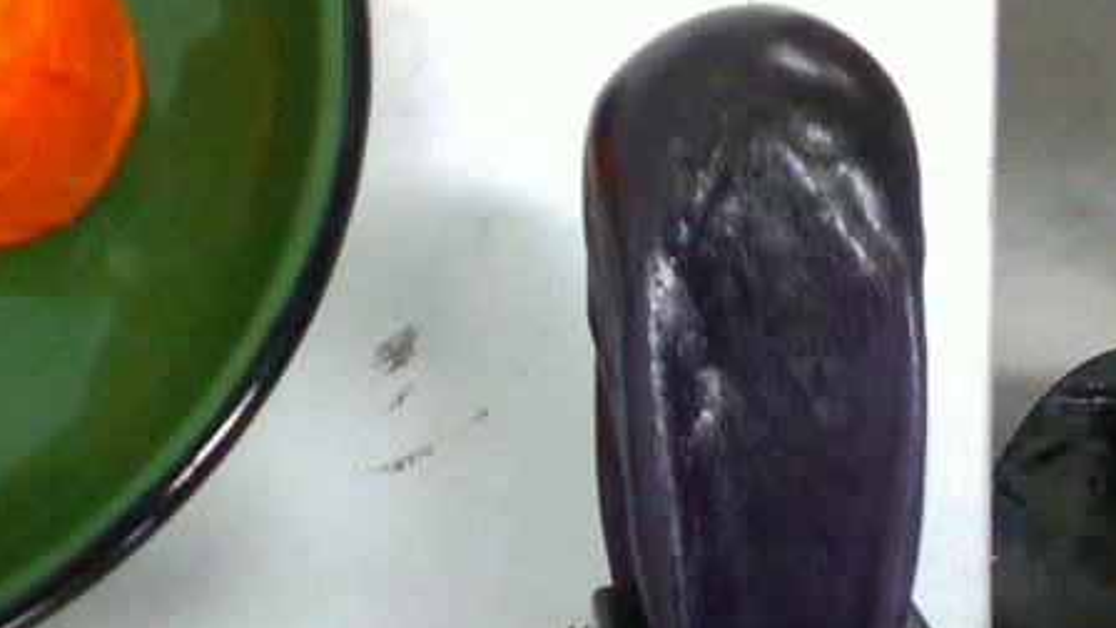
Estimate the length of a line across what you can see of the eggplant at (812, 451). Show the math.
Actual span ≈ 3.3 cm
Edge pixels: (614, 455), (923, 450)
Span in the image = √((923 - 614)² + (455 - 450)²) = 309 px
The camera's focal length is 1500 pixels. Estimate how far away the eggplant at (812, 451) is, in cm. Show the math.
Distance = focal length × actual span / span in the image = 1500 × 3.3 / 309 = 16.0 cm
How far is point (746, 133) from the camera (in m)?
0.158
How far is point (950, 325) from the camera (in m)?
0.268
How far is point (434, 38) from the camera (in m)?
0.277
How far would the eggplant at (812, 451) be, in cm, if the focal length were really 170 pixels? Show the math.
Distance = focal length × actual span / span in the image = 170 × 3.3 / 309 = 1.8 cm
